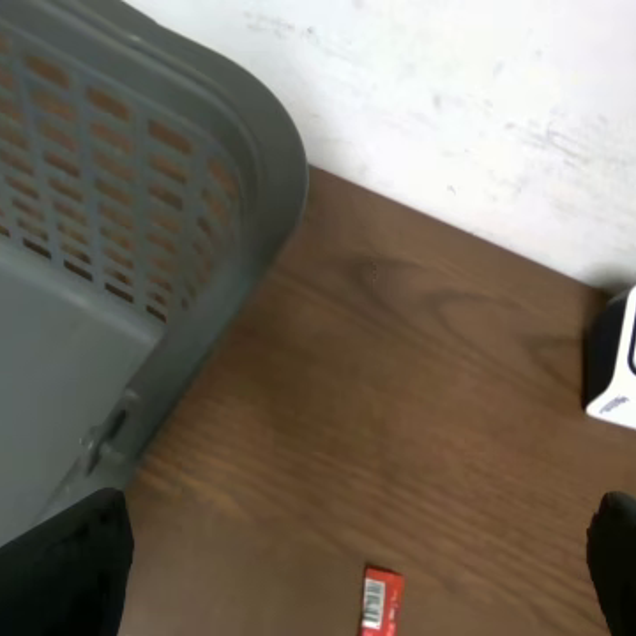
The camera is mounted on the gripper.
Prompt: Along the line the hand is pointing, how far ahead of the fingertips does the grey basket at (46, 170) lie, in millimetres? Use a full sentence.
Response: Measured along the approach axis, the fingertips are short of the grey basket at (46, 170) by 311 millimetres.

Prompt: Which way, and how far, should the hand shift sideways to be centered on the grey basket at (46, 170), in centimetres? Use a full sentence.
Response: Measured left/right from the fingertips, the grey basket at (46, 170) sits 20.5 centimetres left.

